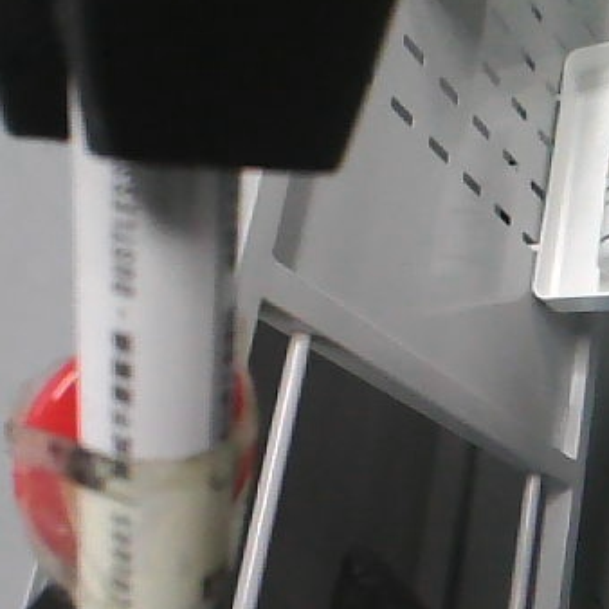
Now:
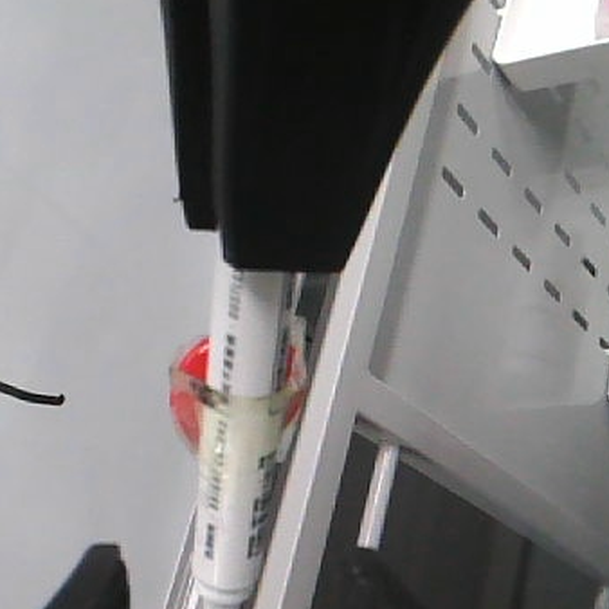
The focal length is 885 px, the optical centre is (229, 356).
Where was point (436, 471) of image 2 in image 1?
[352, 362]
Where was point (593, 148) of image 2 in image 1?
[512, 39]
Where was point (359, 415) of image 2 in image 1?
[265, 302]
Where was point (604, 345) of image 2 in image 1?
[528, 240]
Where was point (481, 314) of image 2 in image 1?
[398, 206]
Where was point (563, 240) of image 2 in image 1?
[482, 133]
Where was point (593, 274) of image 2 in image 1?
[515, 169]
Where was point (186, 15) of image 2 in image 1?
moved
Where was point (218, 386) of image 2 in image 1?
moved
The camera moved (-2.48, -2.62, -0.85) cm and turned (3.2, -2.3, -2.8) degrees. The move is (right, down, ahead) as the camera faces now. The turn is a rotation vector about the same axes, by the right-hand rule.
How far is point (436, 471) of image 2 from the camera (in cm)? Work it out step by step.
In image 1: (352, 362)
Lens distortion: small
Corrected for the turn = (352, 362) rotated by (-3.2, 2.3, 2.8) degrees = (387, 419)
Disparity in y = 419 − 471 = -52 px
Pixels from centre = 419 − 356 = 63 px
Depth = (focal length × move down − pixels from centre × move ahead) / disparity = (885 × (-2.62) − 63 × (-0.85)) / (-52) = (-2318.7 − (-53.55)) / (-52) = -2265.15 / (-52) = 43.6 cm
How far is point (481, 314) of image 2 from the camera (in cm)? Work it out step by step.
In image 1: (398, 206)
Lens distortion: small
Corrected for the turn = (398, 206) rotated by (-3.2, 2.3, 2.8) degrees = (440, 265)
Disparity in y = 265 − 314 = -49 px
Pixels from centre = 265 − 356 = -91 px
Depth = (focal length × move down − pixels from centre × move ahead) / disparity = (885 × (-2.62) − (-91) × (-0.85)) / (-49) = (-2318.7 − 77.35) / (-49) = -2396.05 / (-49) = 48.9 cm
